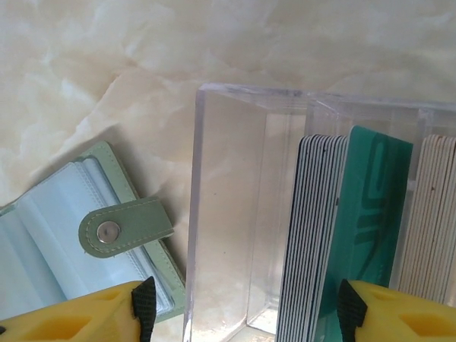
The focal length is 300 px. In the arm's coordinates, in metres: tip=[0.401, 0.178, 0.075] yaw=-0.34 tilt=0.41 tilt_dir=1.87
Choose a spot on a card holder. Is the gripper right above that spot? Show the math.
Card holder: at (61, 214)
Spot straight below the gripper: (275, 236)
Gap right in the image ≈ -0.131 m
Gap up in the image ≈ 0.006 m
Image right, in the arm's axes = (cos(yaw), sin(yaw)) = (cos(-0.34), sin(-0.34)) = (0.943, -0.333)
Image up, in the arm's axes = (-sin(yaw), cos(yaw)) = (0.333, 0.943)
Move = gap right × image right + gap up × image up = -0.131 × (0.943, -0.333) + 0.006 × (0.333, 0.943) = (-0.122, 0.049) m
New position = tip + move = (0.401, 0.178) + (-0.122, 0.049) = (0.279, 0.227) m
Length of the move = √((-0.122)² + 0.049²) = 0.131 m
Lined up (within 0.02 m)? 0.131 ≥ 0.02, so no
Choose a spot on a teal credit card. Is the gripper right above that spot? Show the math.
Teal credit card: at (362, 240)
Spot straight below the gripper: (275, 236)
Gap right in the image ≈ 0.036 m
Gap up in the image ≈ 0.016 m
Image right, in the arm's axes = (cos(yaw), sin(yaw)) = (cos(-0.34), sin(-0.34)) = (0.943, -0.333)
Image up, in the arm's axes = (-sin(yaw), cos(yaw)) = (0.333, 0.943)
Move = gap right × image right + gap up × image up = 0.036 × (0.943, -0.333) + 0.016 × (0.333, 0.943) = (0.039, 0.003) m
New position = tip + move = (0.401, 0.178) + (0.039, 0.003) = (0.440, 0.181) m
Length of the move = √(0.039² + 0.003²) = 0.039 m
Lined up (within 0.02 m)? 0.039 ≥ 0.02, so no
